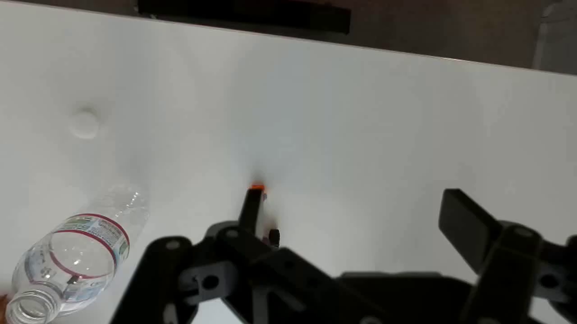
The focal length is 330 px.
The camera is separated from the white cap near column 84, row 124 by 370 mm.
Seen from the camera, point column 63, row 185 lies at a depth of 379 mm.
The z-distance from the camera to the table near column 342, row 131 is 418 mm.
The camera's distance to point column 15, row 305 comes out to 212 mm.
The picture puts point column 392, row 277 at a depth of 97 mm.
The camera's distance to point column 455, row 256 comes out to 481 mm.
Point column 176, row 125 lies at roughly 385 mm from the camera.
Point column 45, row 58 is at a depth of 350 mm.
